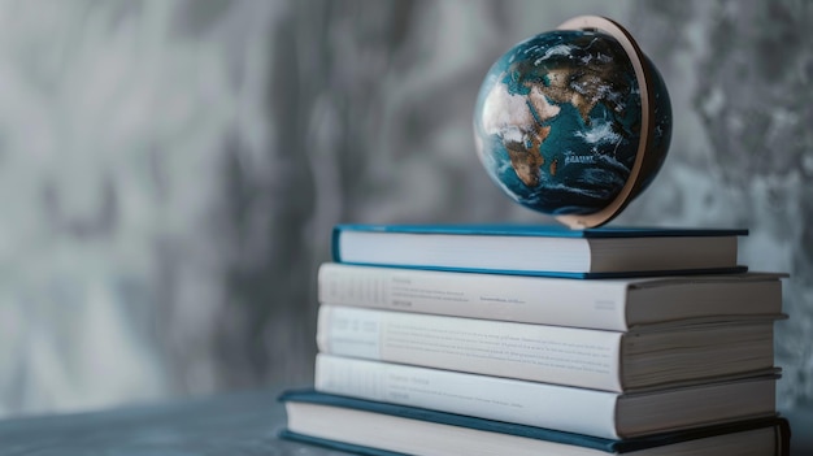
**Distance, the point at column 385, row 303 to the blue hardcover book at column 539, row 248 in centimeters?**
11.6

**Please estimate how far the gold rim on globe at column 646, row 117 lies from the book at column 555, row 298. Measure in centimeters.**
11.4

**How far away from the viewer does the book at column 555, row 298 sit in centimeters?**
89.1

